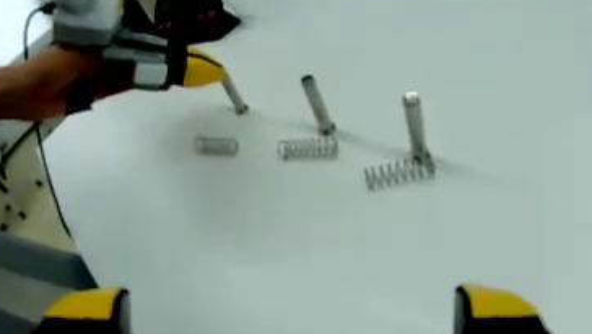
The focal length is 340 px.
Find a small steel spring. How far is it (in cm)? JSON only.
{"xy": [300, 147], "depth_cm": 29.5}
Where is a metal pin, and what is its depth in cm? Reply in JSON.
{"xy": [326, 126], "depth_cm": 30.0}
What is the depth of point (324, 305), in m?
0.19
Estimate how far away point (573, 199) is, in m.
0.17
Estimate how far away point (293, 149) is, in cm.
29.7
